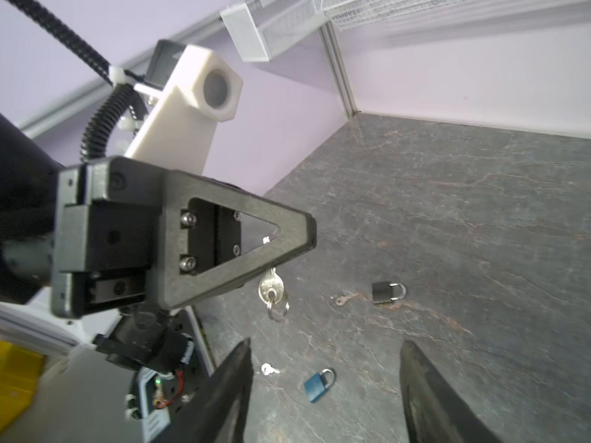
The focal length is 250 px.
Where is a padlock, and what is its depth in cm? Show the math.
Location: (315, 386)
Edges: (307, 394), (333, 372)
Size in the image = sqrt((333 - 307)^2 + (394 - 372)^2) = 34 px
True size: about 4.4 cm
Distance from the camera = focal length * true size / size in the image = 250 * 4.4 / 34 = 32.4 cm
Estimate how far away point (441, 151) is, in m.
0.564
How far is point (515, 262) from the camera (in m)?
0.352
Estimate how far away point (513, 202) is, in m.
0.413
